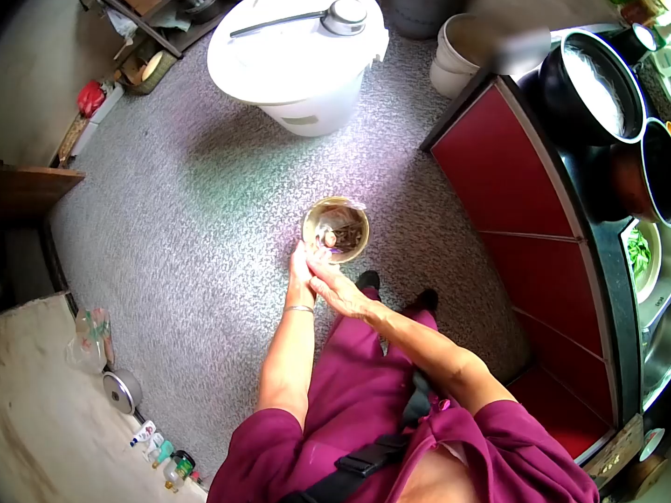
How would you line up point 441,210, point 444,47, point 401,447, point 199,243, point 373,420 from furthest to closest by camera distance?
point 199,243 > point 441,210 > point 444,47 > point 373,420 > point 401,447

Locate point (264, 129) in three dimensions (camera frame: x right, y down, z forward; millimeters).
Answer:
(-351, -584, 1251)

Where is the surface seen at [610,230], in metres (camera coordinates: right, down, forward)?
(0.588, -0.060, 0.400)

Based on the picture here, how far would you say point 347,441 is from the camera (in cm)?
25.4

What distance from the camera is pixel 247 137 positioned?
1271mm

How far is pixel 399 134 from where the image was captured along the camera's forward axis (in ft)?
3.937

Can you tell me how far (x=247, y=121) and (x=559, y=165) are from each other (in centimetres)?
131.1

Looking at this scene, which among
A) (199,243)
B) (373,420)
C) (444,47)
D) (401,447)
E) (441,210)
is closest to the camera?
(401,447)

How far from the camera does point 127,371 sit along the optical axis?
4.834 ft

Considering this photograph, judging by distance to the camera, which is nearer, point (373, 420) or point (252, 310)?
point (373, 420)

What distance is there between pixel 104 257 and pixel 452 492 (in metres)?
2.090

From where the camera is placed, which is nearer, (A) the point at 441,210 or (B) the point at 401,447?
(B) the point at 401,447

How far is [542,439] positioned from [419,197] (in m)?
1.130

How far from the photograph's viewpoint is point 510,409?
0.773ft

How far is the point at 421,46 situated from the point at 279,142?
870mm

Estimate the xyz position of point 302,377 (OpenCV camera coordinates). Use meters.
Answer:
(-0.054, 0.188, 0.399)

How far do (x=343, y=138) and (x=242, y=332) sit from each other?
1059mm

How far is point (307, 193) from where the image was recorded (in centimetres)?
126.5

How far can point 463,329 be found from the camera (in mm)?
1231

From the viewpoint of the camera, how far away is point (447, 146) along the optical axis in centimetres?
95.6

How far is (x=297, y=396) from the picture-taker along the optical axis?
1.208ft

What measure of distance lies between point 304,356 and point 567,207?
2.028 feet
